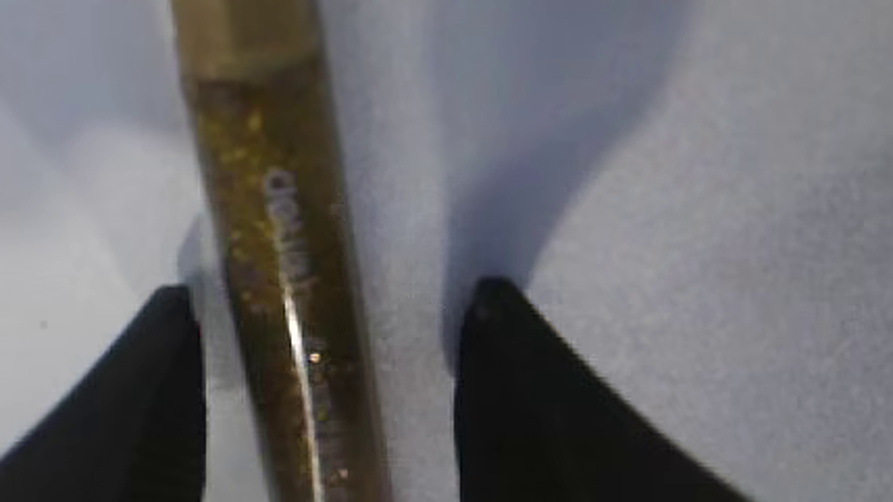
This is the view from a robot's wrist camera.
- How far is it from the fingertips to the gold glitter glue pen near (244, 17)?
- Right now, the gold glitter glue pen near (244, 17) is 4.3 cm from the gripper tips.
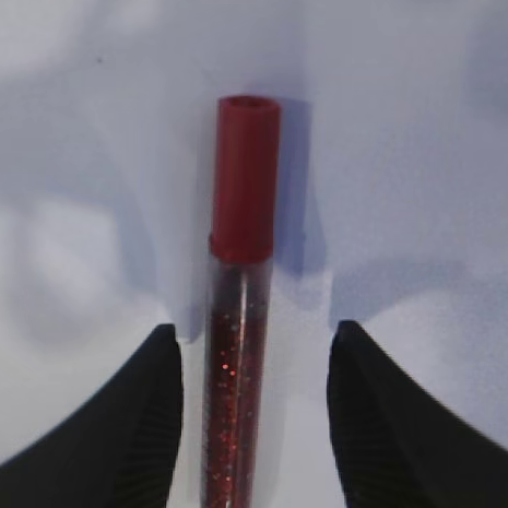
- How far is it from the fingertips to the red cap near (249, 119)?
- Right now, the red cap near (249, 119) is 5.0 cm from the gripper tips.
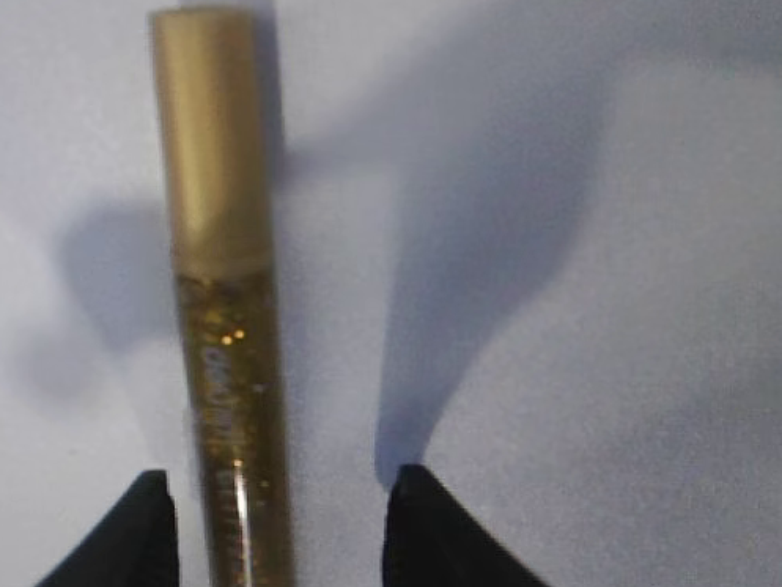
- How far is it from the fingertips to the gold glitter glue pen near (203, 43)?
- Right now, the gold glitter glue pen near (203, 43) is 6.7 cm from the gripper tips.
